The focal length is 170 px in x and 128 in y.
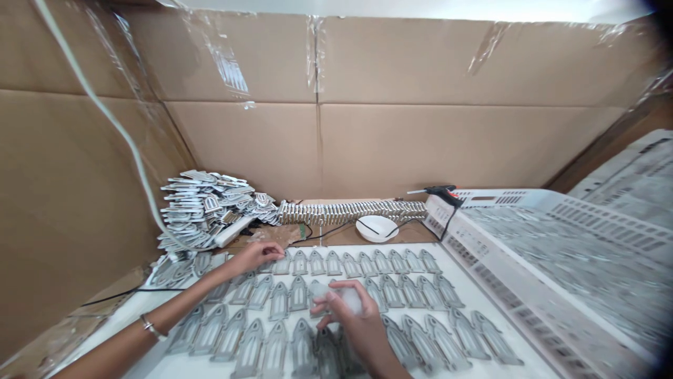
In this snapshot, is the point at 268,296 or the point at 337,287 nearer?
the point at 337,287

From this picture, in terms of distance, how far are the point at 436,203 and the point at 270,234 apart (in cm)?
50.3

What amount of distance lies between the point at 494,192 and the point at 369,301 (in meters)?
0.61

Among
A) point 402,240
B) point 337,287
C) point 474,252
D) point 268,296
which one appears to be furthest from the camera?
point 402,240

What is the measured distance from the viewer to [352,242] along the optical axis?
47.1 cm

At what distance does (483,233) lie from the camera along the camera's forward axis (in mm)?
348

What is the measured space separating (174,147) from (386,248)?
64.5cm

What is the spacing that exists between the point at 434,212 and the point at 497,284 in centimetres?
23.4

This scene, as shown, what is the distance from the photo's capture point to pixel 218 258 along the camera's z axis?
1.370ft

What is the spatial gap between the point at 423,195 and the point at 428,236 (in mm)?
181

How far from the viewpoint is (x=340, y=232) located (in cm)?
51.8

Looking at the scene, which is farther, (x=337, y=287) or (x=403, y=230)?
(x=403, y=230)

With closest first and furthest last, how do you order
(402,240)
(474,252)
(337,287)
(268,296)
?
(337,287)
(268,296)
(474,252)
(402,240)

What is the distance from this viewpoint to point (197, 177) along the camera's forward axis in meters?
0.41

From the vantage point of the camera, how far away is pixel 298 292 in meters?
0.34

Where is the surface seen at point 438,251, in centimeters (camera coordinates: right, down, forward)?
(29.5, 22.8, 44.7)

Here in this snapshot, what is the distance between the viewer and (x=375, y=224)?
19.72 inches

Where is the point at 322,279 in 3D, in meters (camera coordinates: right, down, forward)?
(-0.016, 0.267, 0.365)

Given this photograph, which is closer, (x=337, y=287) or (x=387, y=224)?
(x=337, y=287)

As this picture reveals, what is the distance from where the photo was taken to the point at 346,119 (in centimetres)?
40.8

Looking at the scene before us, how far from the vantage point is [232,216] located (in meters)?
0.45

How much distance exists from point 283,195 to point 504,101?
2.275ft

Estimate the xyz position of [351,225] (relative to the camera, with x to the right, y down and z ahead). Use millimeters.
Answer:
(72, 160, 541)
